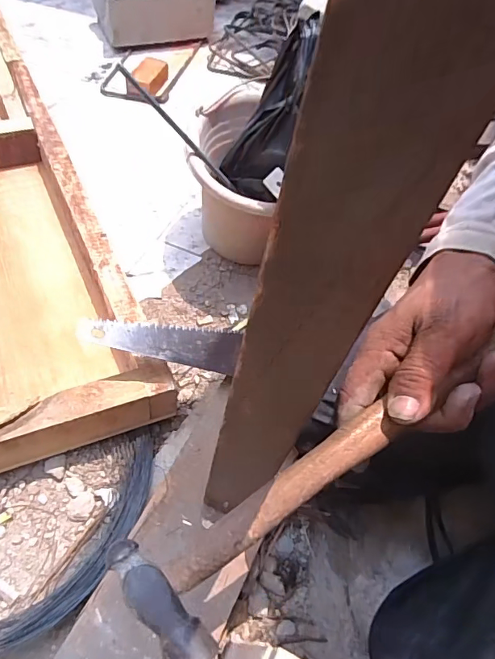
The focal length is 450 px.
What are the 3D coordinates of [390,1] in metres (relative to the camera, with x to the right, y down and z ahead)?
(0.031, -0.073, 0.122)

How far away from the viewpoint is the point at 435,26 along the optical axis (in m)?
0.123

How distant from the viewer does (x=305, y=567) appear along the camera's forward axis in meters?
0.469

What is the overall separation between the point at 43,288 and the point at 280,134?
385 mm

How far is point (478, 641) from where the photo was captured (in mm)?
329

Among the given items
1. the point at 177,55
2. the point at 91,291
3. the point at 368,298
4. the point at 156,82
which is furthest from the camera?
the point at 177,55

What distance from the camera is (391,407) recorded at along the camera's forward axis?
0.931 feet

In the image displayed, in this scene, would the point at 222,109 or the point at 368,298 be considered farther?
the point at 222,109

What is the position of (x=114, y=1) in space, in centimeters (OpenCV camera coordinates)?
(-31.7, -73.2, 110.5)

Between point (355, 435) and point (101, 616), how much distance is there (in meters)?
0.275

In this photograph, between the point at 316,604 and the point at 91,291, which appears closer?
the point at 316,604

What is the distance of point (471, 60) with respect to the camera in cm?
12.6

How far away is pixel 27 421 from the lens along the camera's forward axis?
0.437 metres

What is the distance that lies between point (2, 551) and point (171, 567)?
0.310 m

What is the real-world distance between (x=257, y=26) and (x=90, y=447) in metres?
1.237

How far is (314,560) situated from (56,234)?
0.606 meters

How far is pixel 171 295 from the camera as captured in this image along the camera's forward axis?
705 mm

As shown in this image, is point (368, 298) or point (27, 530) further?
point (27, 530)

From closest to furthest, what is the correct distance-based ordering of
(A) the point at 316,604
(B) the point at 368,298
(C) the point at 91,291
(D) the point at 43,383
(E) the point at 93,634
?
(B) the point at 368,298
(E) the point at 93,634
(A) the point at 316,604
(D) the point at 43,383
(C) the point at 91,291

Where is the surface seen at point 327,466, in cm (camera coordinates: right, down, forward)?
(4.6, 8.5, 27.2)

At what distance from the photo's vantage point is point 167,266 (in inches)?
28.99

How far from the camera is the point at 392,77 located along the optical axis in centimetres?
13.2

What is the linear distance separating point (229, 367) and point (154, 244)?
0.344 meters
